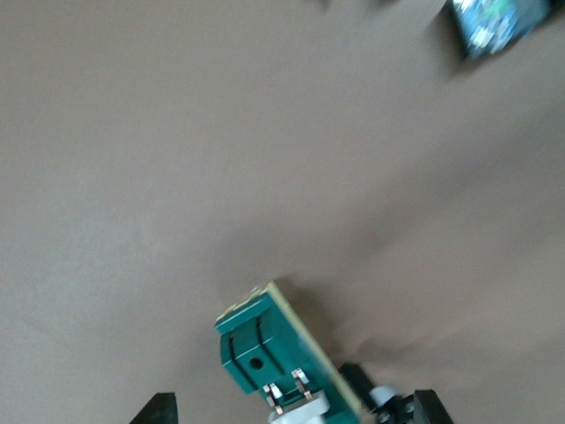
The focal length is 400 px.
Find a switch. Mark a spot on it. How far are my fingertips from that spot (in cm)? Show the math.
Where the fingertips would meet: pixel (296, 398), depth ≈ 16.4 cm
Switch: pixel (264, 350), depth ≈ 24.3 cm
Forward = object depth − fingertip depth = 24.3 − 16.4 = 7.9 cm
Right of the fingertips ≈ -2.4 cm
Down from the fingertips ≈ 0.0 cm
Distance = √(forward² + right² + down²) = √(7.9² + (-2.4)² + 0.0²) = 8.3 cm
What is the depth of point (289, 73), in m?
0.239
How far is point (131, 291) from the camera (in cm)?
28.8
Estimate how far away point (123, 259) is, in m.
0.281
